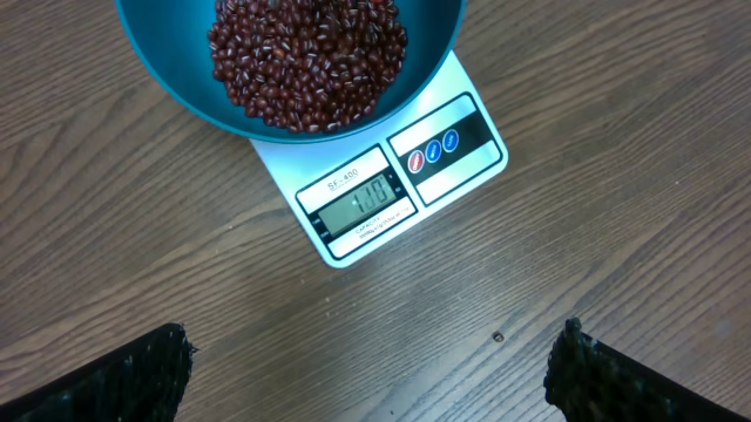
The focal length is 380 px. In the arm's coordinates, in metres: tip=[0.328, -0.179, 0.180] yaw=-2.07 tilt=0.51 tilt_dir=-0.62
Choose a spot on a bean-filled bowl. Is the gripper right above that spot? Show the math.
Bean-filled bowl: pixel (293, 70)
Where the gripper would land: (359, 269)
Gap right in the picture ≈ -0.041 m
Gap up in the picture ≈ 0.122 m
Picture right, in the arm's axes = (cos(yaw), sin(yaw)) = (cos(-2.07), sin(-2.07)) = (-0.479, -0.878)
Picture up, in the arm's axes = (-sin(yaw), cos(yaw)) = (0.878, -0.479)
Move = gap right * picture right + gap up * picture up = -0.041 * (-0.479, -0.878) + 0.122 * (0.878, -0.479) = (0.127, -0.022) m
New position = tip + move = (0.328, -0.179) + (0.127, -0.022) = (0.455, -0.201) m
Length of the move = sqrt(0.127^2 + (-0.022)^2) = 0.129 m
Lined up (within 0.02 m)? 0.129 >= 0.02, so no
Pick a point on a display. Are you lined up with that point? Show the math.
Display: pixel (360, 203)
Where the gripper would land: (359, 269)
Gap right in the picture ≈ 0.000 m
Gap up in the picture ≈ 0.048 m
Picture right, in the arm's axes = (cos(yaw), sin(yaw)) = (cos(-2.07), sin(-2.07)) = (-0.479, -0.878)
Picture up, in the arm's axes = (-sin(yaw), cos(yaw)) = (0.878, -0.479)
Move = gap right * picture right + gap up * picture up = 0.000 * (-0.479, -0.878) + 0.048 * (0.878, -0.479) = (0.042, -0.023) m
New position = tip + move = (0.328, -0.179) + (0.042, -0.023) = (0.370, -0.202) m
Length of the move = sqrt(0.042^2 + (-0.023)^2) = 0.048 m
Lined up (within 0.02 m)? 0.048 >= 0.02, so no
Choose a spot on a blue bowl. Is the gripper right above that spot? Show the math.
Blue bowl: pixel (168, 25)
Where the gripper would land: (359, 269)
Gap right in the picture ≈ -0.107 m
Gap up in the picture ≈ 0.140 m
Picture right, in the arm's axes = (cos(yaw), sin(yaw)) = (cos(-2.07), sin(-2.07)) = (-0.479, -0.878)
Picture up, in the arm's axes = (-sin(yaw), cos(yaw)) = (0.878, -0.479)
Move = gap right * picture right + gap up * picture up = -0.107 * (-0.479, -0.878) + 0.140 * (0.878, -0.479) = (0.174, 0.027) m
New position = tip + move = (0.328, -0.179) + (0.174, 0.027) = (0.502, -0.152) m
Length of the move = sqrt(0.174^2 + 0.027^2) = 0.176 m
Lined up (within 0.02 m)? 0.176 >= 0.02, so no
